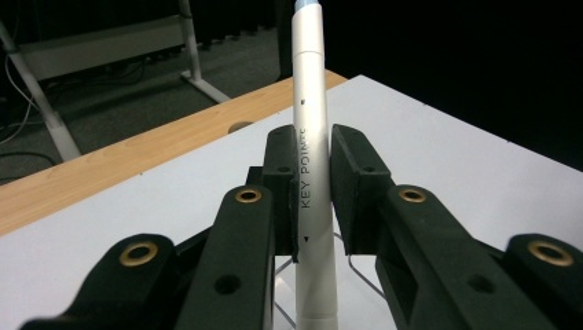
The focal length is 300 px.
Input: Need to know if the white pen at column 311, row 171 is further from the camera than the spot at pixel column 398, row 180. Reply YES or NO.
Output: NO
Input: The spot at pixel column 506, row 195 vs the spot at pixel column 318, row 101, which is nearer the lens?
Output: The spot at pixel column 318, row 101
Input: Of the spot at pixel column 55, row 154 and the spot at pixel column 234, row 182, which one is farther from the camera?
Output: The spot at pixel column 55, row 154
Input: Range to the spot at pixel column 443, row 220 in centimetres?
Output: Around 6.7 cm
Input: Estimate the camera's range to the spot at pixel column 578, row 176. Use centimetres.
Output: Around 35.7 cm
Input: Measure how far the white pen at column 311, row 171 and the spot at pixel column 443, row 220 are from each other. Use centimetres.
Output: Around 4.4 cm
